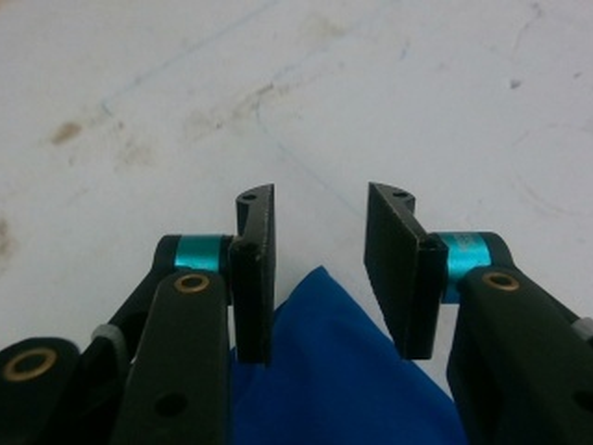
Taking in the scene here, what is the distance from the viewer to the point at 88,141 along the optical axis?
0.201 m

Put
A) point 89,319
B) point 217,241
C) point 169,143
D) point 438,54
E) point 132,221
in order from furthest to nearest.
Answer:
point 438,54 → point 169,143 → point 132,221 → point 89,319 → point 217,241

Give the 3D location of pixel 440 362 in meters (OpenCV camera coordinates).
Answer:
(0.050, 0.049, 0.143)

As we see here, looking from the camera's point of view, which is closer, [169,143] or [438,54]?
[169,143]

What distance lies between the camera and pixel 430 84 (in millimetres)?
211

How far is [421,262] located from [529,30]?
0.704 ft

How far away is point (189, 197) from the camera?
18.2 cm

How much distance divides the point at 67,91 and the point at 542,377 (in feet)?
0.819

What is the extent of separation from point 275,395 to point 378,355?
0.039 m

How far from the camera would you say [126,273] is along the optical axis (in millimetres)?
164

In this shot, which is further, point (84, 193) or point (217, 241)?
point (84, 193)

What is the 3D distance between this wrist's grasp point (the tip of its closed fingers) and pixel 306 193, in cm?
7.0

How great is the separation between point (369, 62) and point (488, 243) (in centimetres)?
16.5

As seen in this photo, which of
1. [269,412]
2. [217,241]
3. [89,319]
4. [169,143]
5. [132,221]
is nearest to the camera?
[217,241]

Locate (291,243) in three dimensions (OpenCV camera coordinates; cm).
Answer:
(-0.2, 0.9, 16.8)

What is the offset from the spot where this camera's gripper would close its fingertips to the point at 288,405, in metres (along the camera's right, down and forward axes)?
(-0.007, 0.055, 0.023)

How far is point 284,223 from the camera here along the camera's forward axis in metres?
0.173

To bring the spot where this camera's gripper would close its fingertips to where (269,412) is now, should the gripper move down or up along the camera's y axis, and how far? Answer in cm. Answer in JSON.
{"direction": "down", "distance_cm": 5.7}

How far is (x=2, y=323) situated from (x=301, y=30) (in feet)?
0.695

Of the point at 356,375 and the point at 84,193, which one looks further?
the point at 84,193

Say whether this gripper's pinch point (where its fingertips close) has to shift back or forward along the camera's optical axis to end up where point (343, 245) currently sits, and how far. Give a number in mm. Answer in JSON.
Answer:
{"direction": "forward", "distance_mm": 54}

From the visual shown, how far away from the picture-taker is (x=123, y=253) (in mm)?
169

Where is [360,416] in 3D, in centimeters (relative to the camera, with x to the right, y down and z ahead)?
(2.1, 6.4, 13.3)

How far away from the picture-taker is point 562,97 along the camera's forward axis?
203mm

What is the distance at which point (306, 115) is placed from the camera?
204 mm

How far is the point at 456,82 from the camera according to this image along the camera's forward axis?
0.693 feet

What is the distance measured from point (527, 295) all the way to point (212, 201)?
0.136 m
